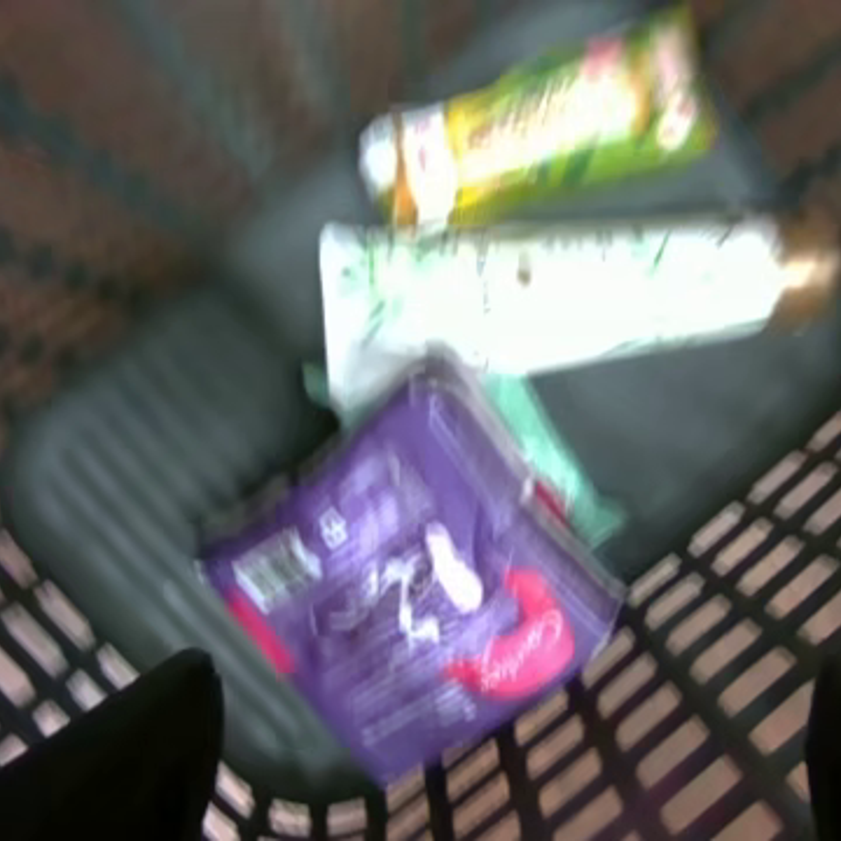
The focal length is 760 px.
Is the part of the basket at (29,153) lost if only the left half of the frame is kept?
Answer:
no
To stop the purple packet at (409,582) from being pushed sideways into the green packet at (596,115), which side of the purple packet at (409,582) should a stopper go on, left or right, as the camera sees it?
Answer:
right
Someone meant to say 'the right one' of the purple packet at (409,582) and the green packet at (596,115), as the camera sees them, but said 'the left one' by mistake. Which did they intend, the purple packet at (409,582) or the green packet at (596,115)?
Answer:
the green packet
